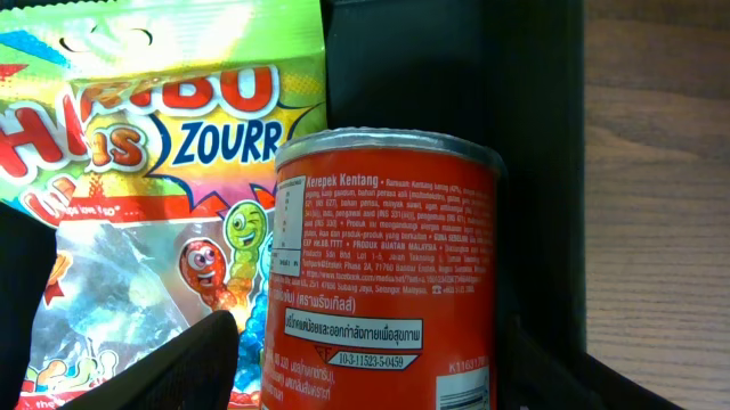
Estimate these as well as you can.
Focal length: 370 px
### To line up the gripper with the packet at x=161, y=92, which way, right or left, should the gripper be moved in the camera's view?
left

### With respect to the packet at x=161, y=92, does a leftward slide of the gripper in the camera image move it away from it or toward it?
toward it

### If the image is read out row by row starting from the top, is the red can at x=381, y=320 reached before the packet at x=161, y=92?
no

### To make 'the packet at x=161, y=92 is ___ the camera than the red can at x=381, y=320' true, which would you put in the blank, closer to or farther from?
farther from

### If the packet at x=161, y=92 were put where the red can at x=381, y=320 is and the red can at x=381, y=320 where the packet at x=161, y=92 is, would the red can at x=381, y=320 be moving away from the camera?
yes

